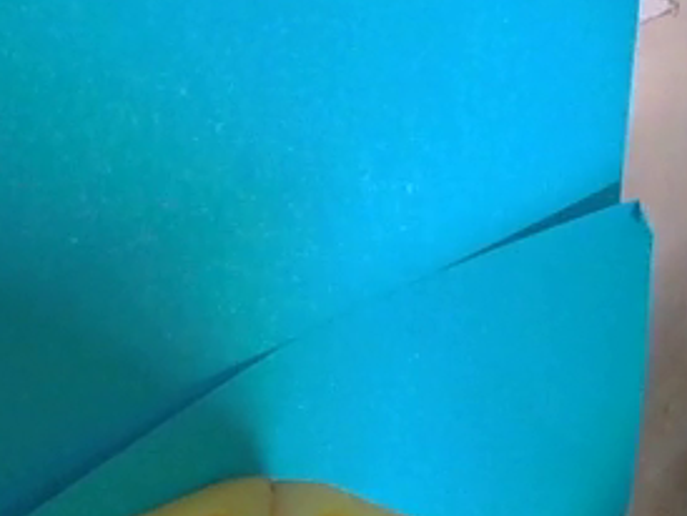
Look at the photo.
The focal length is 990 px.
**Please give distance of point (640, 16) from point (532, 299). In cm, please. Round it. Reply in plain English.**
Taking depth into account, point (640, 16) and point (532, 299) are 4 centimeters apart.

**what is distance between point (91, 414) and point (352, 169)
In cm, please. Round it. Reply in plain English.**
Taking depth into account, point (91, 414) and point (352, 169) are 3 centimeters apart.

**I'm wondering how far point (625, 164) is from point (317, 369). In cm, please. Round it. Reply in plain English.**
The estimated distance from point (625, 164) to point (317, 369) is 6 centimeters.

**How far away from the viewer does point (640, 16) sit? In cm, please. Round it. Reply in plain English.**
The image puts point (640, 16) at a depth of 12 centimeters.

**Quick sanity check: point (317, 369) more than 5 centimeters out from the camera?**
yes

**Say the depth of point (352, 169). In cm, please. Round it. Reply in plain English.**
The z-distance from the camera to point (352, 169) is 9 centimeters.

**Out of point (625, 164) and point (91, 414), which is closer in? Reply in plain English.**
Looking at point (625, 164) and point (91, 414), the camera sits closer to point (91, 414).

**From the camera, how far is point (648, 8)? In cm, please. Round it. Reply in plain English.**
Point (648, 8) lies at roughly 13 centimeters from the camera.

